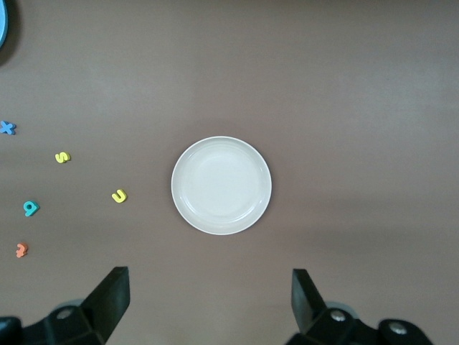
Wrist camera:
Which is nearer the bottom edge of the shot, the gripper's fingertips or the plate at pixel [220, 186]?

the gripper's fingertips

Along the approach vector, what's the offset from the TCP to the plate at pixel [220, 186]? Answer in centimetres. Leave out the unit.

40.8

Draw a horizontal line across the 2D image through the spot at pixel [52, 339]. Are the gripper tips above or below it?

above

